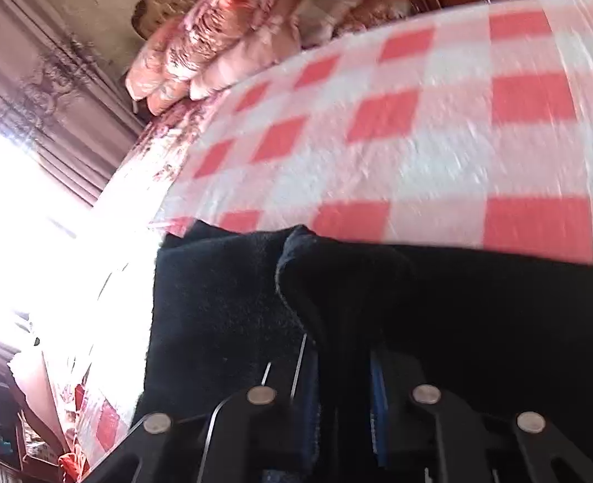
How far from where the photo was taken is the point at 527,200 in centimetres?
14.9

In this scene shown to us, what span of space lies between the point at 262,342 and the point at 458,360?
0.097 m

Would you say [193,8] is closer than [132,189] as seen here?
Yes

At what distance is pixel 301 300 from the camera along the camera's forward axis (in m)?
0.114

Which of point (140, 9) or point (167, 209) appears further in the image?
point (140, 9)

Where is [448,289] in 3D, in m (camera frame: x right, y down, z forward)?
(0.062, 0.020, 0.131)

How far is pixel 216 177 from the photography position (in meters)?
0.380

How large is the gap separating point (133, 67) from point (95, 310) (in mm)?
1417

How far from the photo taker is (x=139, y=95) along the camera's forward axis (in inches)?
70.44

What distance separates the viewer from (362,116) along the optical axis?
271 mm

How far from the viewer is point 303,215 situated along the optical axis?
25.3 centimetres

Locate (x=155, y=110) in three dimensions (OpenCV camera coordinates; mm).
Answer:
(-896, -801, 1897)

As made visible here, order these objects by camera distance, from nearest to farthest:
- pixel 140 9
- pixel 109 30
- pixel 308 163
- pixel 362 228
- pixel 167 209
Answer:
pixel 362 228 < pixel 308 163 < pixel 167 209 < pixel 140 9 < pixel 109 30

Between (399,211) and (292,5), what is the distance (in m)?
1.189

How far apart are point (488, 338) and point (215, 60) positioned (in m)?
1.359

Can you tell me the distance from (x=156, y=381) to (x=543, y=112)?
32.3 centimetres

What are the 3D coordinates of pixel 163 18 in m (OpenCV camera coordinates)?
(-0.943, -1.460, 1.808)

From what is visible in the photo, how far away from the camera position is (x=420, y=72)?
0.256 m

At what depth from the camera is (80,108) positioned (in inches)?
85.06

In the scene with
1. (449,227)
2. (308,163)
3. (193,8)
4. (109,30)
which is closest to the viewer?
(449,227)

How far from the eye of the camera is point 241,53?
1.100m

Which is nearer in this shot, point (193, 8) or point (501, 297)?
point (501, 297)

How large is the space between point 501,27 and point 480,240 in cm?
22.3
